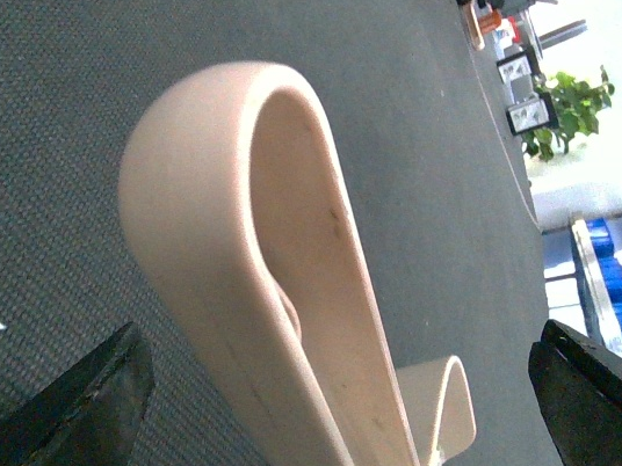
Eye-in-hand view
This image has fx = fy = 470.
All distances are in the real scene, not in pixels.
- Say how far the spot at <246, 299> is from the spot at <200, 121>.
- 2.5 centimetres
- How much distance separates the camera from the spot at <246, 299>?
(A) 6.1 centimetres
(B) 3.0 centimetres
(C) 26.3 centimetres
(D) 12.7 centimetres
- A
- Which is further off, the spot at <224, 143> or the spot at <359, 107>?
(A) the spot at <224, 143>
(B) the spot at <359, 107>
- B
